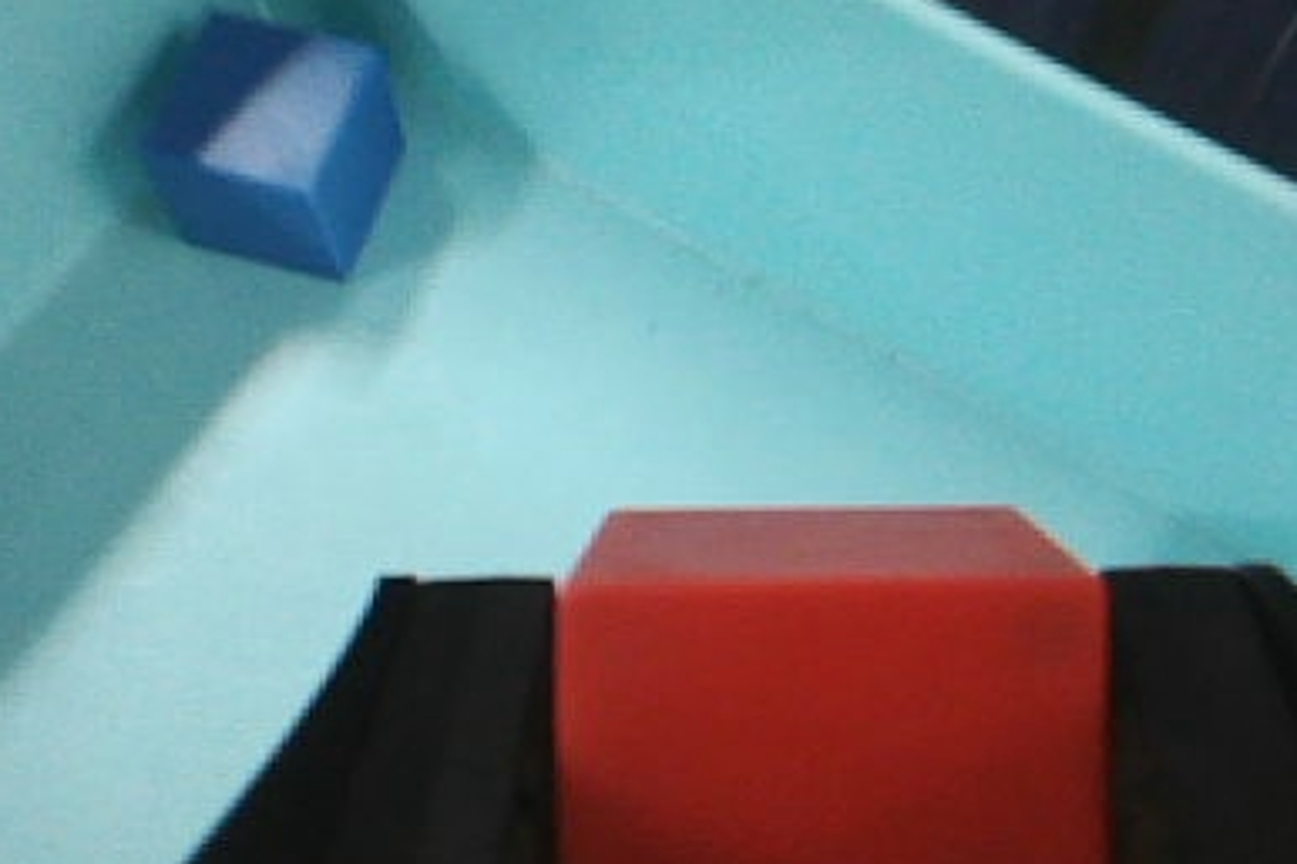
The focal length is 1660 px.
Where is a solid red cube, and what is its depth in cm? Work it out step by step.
Position in the image: (831, 717)
Edge pixels: (560, 806), (1104, 800)
Apparent span = sqrt((1104 - 560)^2 + (806 - 800)^2) = 544 px
Real span ≈ 3.3 cm
Depth = focal length * real span / apparent span = 1660 * 3.3 / 544 = 10.1 cm
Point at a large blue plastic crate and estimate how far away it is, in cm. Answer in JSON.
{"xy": [747, 230], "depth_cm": 33.6}
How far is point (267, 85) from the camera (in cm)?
31.8
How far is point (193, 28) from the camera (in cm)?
33.0
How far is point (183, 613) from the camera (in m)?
0.307
